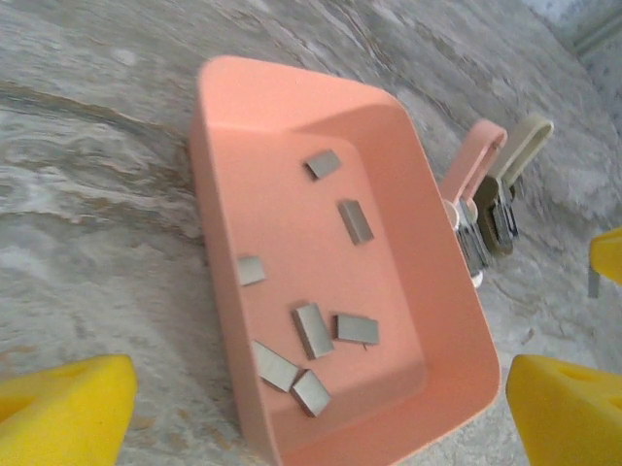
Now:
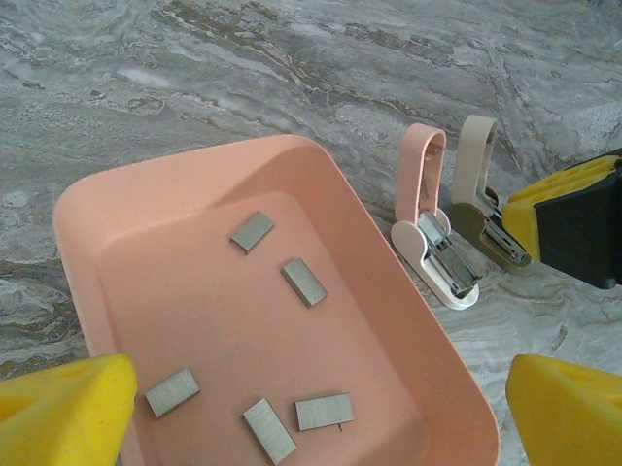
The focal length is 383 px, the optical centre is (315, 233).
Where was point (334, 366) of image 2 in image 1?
[368, 298]
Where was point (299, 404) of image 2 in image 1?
[341, 317]
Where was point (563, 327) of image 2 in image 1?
[532, 329]
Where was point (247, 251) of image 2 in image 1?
[317, 180]
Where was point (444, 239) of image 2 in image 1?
[469, 226]
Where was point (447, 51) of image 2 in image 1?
[487, 79]
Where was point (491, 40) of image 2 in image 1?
[521, 84]
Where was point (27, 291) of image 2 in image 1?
[126, 143]
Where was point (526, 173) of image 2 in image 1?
[527, 201]
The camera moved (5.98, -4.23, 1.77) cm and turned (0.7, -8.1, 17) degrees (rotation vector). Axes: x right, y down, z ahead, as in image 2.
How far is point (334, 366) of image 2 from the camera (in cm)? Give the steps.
Same point in image 1: (368, 298)
Lens distortion: small
Corrected for the turn = (368, 298) rotated by (-0.7, 8.1, -17) degrees = (442, 278)
Shift in x = 442 - 334 = 108 px
Pixels from centre = 442 - 315 = 127 px
Depth = (focal length * move right - pixels from centre * move ahead) / shift = (383 * 5.98 - 127 * 1.77) / 108 = (2290.34 - 224.79) / 108 = 2065.55 / 108 = 19.1 cm
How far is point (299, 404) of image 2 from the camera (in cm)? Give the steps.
Same point in image 1: (341, 317)
Lens distortion: small
Corrected for the turn = (341, 317) rotated by (-0.7, 8.1, -17) degrees = (421, 304)
Shift in x = 421 - 299 = 122 px
Pixels from centre = 421 - 315 = 106 px
Depth = (focal length * move right - pixels from centre * move ahead) / shift = (383 * 5.98 - 106 * 1.77) / 122 = (2290.34 - 187.62) / 122 = 2102.72 / 122 = 17.2 cm
